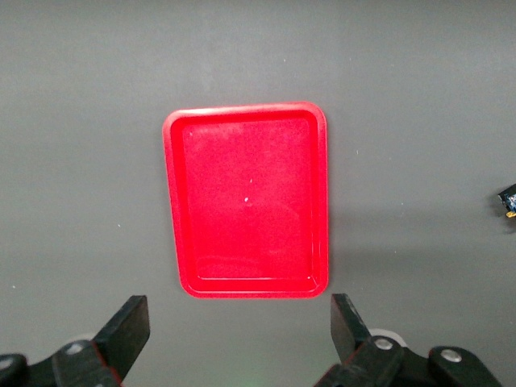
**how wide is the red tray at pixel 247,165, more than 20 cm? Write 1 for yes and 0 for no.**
1

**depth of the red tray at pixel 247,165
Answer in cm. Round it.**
54 cm

